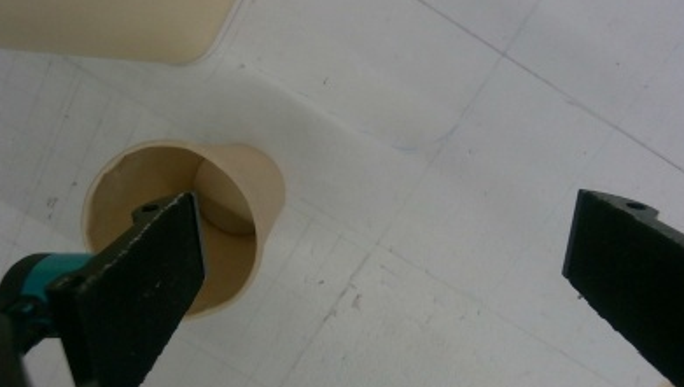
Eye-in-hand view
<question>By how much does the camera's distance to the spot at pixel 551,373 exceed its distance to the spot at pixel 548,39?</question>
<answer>3.9 cm, approximately.</answer>
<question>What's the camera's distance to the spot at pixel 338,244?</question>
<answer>About 22.5 cm.</answer>
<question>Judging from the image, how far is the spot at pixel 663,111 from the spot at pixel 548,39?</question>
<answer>Roughly 7.1 cm.</answer>
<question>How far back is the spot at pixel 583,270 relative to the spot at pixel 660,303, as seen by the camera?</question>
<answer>Around 2.1 cm deeper.</answer>
